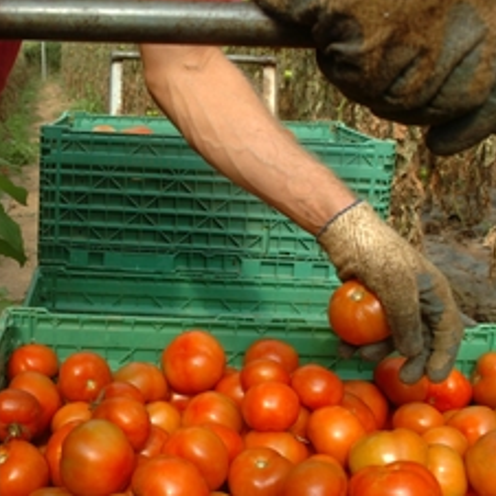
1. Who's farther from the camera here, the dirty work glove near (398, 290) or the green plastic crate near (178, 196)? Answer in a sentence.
The green plastic crate is further.
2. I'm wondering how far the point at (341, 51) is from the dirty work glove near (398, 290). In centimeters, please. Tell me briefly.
About 42.3 cm apart.
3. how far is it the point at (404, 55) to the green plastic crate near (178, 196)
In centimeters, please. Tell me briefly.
Estimated: 98.4 cm.
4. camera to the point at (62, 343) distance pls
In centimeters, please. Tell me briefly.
Somewhere near 163.5 cm.
